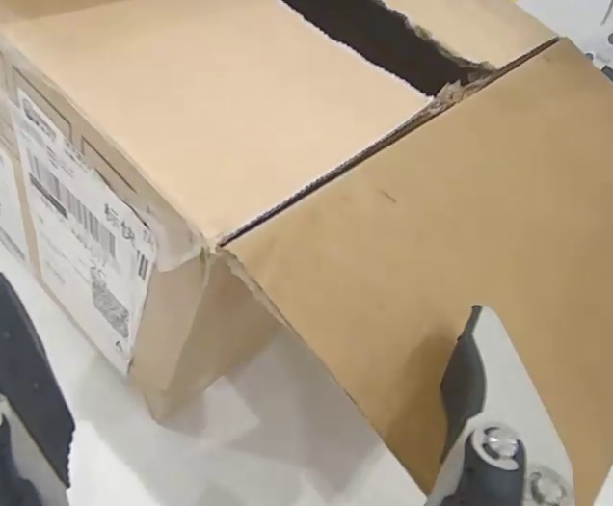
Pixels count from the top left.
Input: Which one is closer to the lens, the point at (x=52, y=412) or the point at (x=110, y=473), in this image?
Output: The point at (x=52, y=412) sits closer.
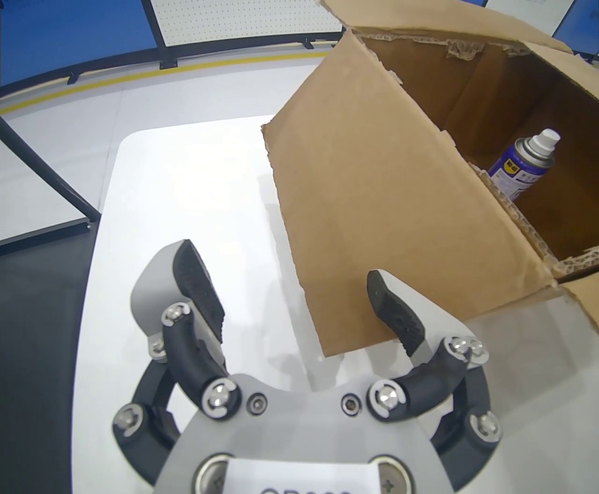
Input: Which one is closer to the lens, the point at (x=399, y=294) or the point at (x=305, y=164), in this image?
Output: The point at (x=399, y=294) sits closer.
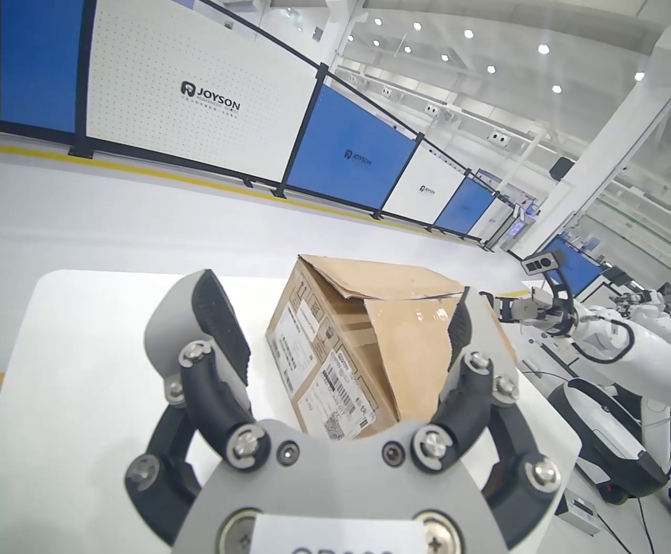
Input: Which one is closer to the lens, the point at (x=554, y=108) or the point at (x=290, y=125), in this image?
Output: The point at (x=290, y=125) sits closer.
